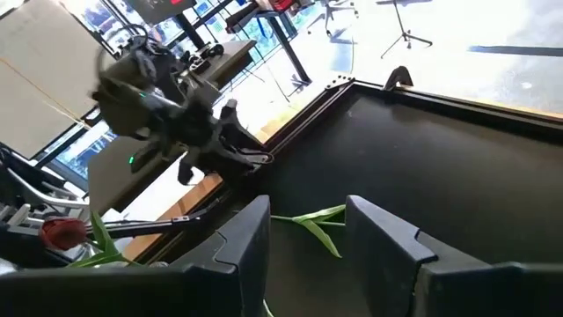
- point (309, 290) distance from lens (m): 0.42
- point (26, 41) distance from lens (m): 2.37
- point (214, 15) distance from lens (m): 3.32
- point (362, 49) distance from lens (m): 2.79
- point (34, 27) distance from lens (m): 2.37
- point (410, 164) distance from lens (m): 0.48
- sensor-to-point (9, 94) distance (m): 2.38
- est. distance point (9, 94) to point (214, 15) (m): 2.09
